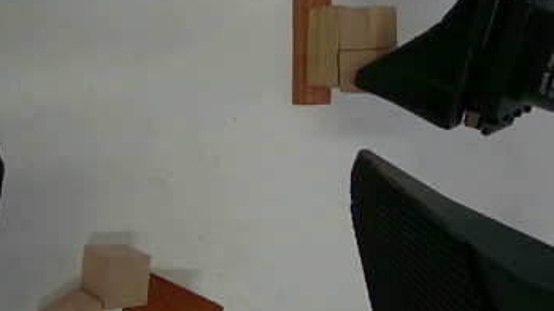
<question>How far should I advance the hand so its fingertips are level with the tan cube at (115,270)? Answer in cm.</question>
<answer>6.4</answer>
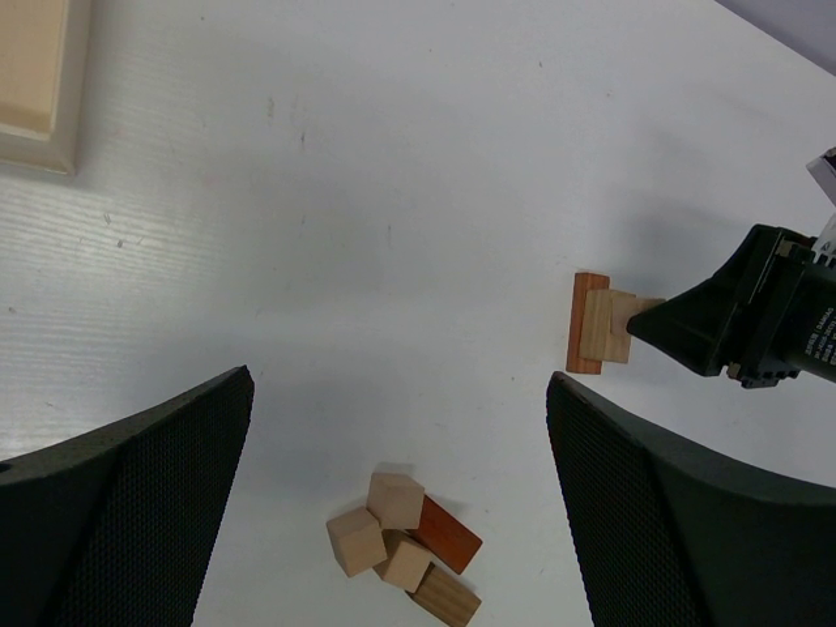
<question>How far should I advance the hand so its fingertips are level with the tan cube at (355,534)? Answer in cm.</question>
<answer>2.3</answer>
